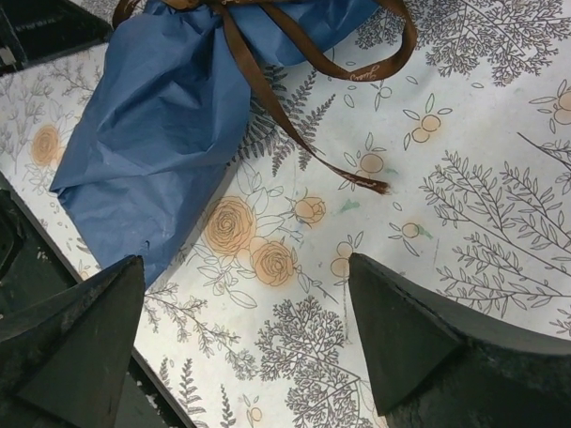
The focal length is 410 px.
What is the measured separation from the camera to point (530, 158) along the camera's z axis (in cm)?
20.4

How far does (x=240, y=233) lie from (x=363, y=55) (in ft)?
0.428

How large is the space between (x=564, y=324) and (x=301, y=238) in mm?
130

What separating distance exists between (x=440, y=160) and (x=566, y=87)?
0.205 ft

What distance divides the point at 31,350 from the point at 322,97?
21.7 centimetres

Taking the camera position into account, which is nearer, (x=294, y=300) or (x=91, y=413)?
(x=91, y=413)

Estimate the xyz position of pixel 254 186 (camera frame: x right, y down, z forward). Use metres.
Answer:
(-0.020, -0.018, 0.261)

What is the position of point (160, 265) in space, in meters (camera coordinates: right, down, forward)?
(-0.081, 0.033, 0.255)

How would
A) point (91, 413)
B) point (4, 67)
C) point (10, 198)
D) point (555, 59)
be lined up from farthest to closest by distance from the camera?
point (10, 198)
point (4, 67)
point (555, 59)
point (91, 413)

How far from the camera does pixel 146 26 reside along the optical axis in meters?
0.220

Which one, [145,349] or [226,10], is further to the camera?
[145,349]

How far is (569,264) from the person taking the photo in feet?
0.632

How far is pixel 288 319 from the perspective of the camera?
0.786 feet

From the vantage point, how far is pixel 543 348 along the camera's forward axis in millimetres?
67

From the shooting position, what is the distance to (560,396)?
0.179ft

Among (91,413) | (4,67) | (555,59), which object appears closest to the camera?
(91,413)

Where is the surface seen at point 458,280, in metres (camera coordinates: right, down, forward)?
(0.085, 0.033, 0.209)

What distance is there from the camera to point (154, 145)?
21.3cm

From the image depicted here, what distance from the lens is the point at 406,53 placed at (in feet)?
0.557

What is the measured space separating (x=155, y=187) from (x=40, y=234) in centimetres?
18.8

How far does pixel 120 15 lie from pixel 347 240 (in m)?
0.255

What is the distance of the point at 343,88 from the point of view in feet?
0.809
